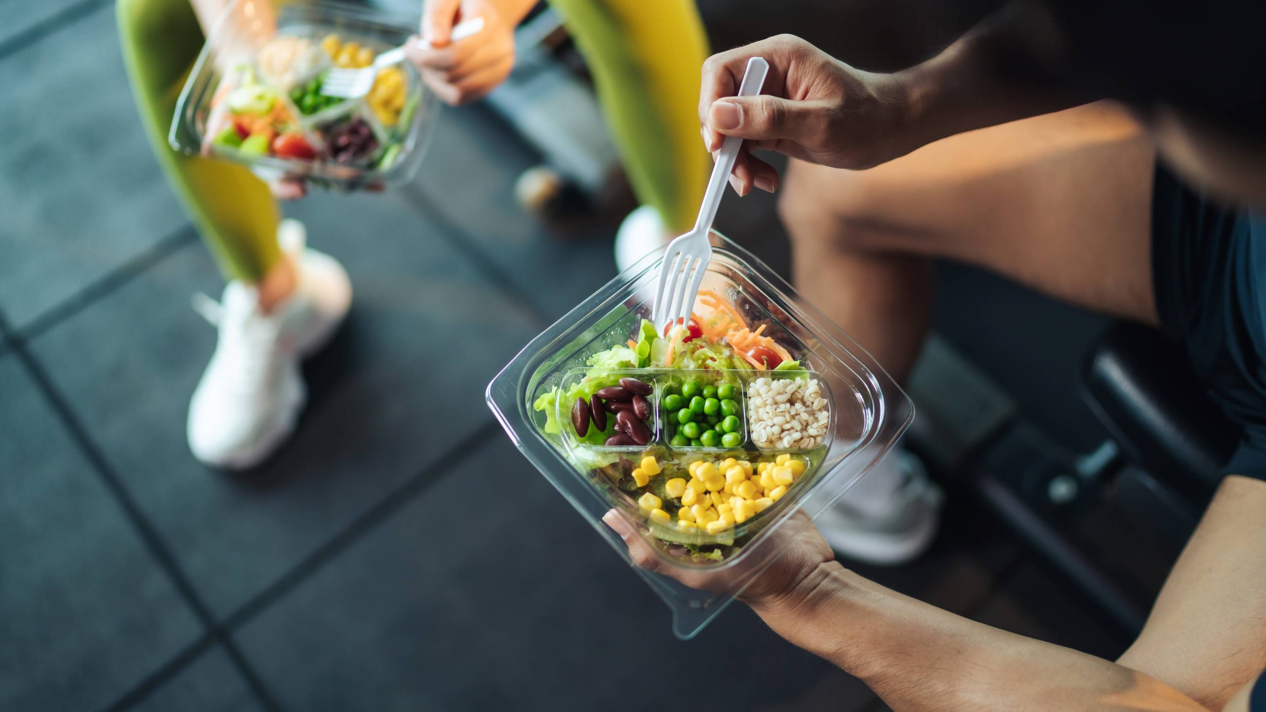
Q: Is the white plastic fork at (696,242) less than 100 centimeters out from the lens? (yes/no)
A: Yes
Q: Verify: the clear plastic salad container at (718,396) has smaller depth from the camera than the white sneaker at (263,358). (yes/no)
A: Yes
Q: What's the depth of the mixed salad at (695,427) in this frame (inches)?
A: Approximately 19.7 inches
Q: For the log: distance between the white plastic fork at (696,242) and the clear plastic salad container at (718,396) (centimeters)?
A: Approximately 8.0 centimeters
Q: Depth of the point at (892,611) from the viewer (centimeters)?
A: Approximately 50.2 centimeters
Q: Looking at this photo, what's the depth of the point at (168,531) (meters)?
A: Approximately 0.887 meters
